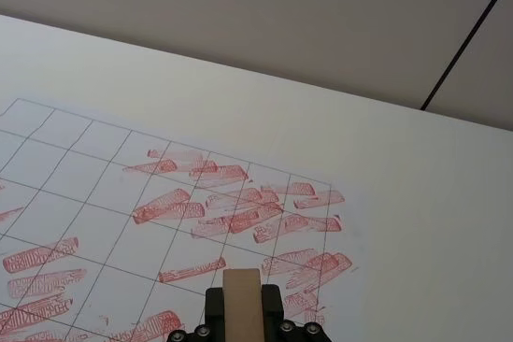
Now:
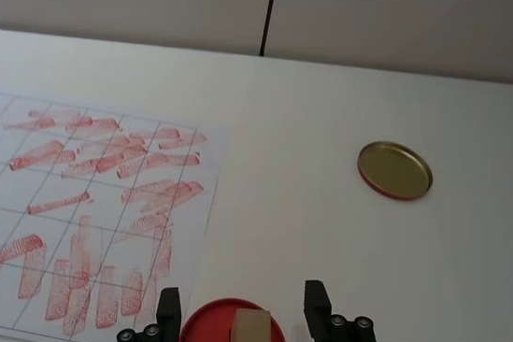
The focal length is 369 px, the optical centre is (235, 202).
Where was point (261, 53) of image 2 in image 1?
[422, 107]
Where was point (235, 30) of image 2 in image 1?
[405, 81]
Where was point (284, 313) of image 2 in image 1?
out of view
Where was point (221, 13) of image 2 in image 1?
[397, 62]
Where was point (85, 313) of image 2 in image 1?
out of view
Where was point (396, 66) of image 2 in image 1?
out of view
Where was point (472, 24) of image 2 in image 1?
out of view
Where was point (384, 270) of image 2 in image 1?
out of view
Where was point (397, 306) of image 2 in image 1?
out of view
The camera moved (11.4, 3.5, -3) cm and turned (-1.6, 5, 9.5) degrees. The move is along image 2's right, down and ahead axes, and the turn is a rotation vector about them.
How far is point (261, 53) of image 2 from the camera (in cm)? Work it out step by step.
In image 1: (422, 107)
Lens distortion: small
Corrected for the turn = (422, 107) rotated by (1.6, -5, -9.5) degrees = (366, 74)
Shift in x = 366 - 261 = 105 px
Pixels from centre = 366 - 235 = 131 px
Depth = (focal length · move right - pixels from centre · move ahead) / shift = (369 · 11.4 - 131 · (-3)) / 105 = (4206.6 - (-393)) / 105 = 4599.6 / 105 = 43.8 cm
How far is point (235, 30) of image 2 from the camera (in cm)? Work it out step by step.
In image 1: (405, 81)
Lens distortion: small
Corrected for the turn = (405, 81) rotated by (1.6, -5, -9.5) degrees = (347, 50)
Shift in x = 347 - 235 = 112 px
Pixels from centre = 347 - 235 = 112 px
Depth = (focal length · move right - pixels from centre · move ahead) / shift = (369 · 11.4 - 112 · (-3)) / 112 = (4206.6 - (-336)) / 112 = 4542.6 / 112 = 40.6 cm
